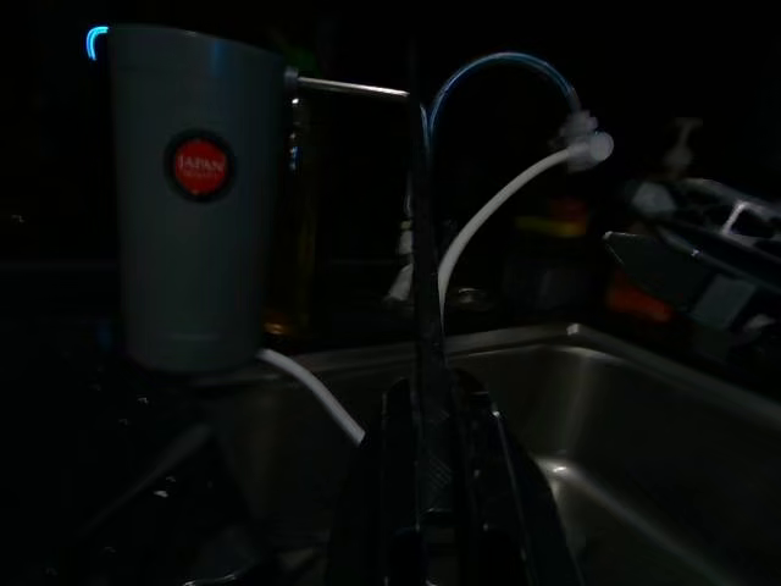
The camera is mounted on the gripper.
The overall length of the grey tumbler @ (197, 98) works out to 0.241 m.
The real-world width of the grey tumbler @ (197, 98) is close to 0.109 m.
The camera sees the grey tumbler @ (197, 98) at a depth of 0.331 m.
